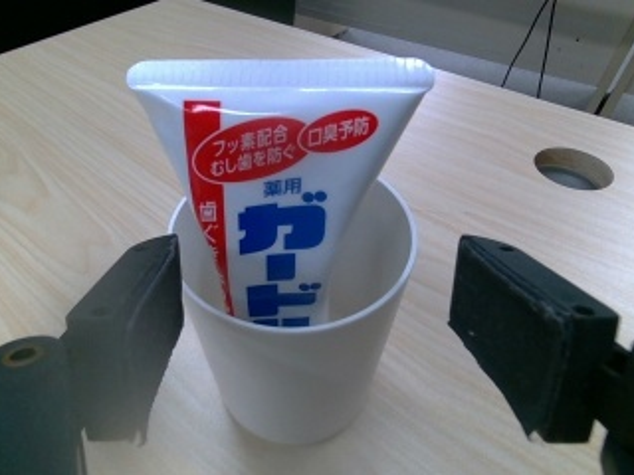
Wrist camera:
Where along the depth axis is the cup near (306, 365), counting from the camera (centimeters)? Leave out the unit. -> 12.3
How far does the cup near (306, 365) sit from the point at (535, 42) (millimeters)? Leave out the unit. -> 1424
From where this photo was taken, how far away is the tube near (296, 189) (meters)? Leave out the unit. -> 0.092
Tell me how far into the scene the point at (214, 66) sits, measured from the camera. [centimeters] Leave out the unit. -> 8.7
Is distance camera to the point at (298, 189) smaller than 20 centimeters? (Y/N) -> Y
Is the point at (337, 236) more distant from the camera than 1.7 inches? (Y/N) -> Y
